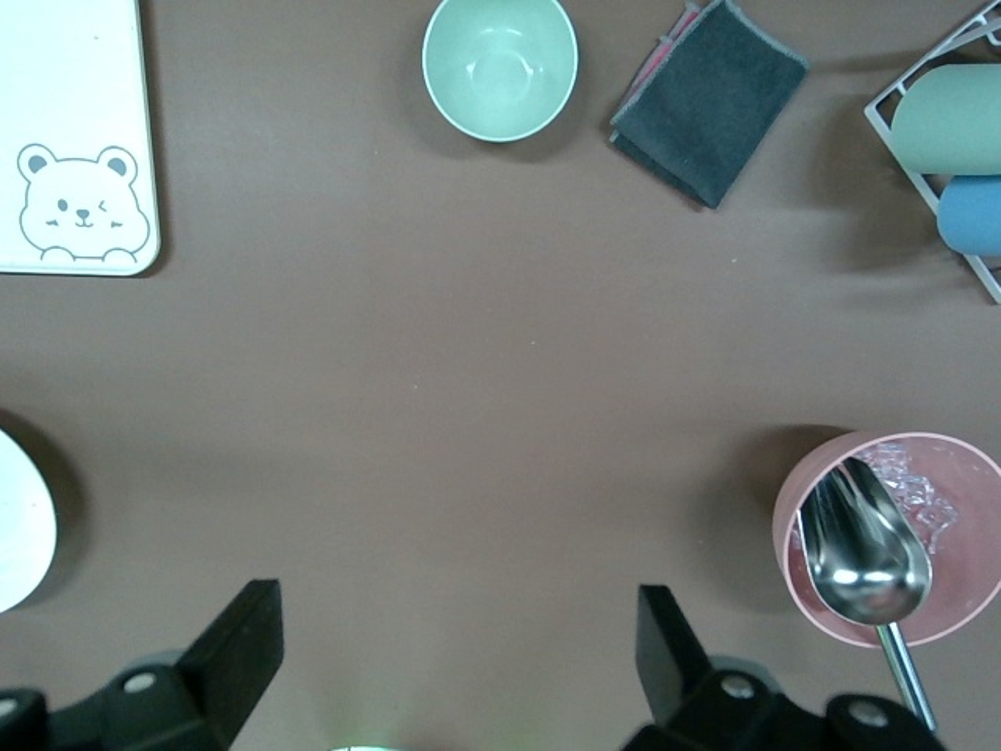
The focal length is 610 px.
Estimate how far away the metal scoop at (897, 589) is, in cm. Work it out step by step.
True size ≈ 7.7 cm
Edges: (850, 620), (929, 569)
Size in the image = √((929 − 850)² + (620 − 569)²) = 94 px
Distance = focal length × true size / size in the image = 610 × 7.7 / 94 = 50.0 cm
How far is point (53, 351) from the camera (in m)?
0.563
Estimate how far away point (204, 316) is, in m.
0.555
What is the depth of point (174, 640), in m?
0.624
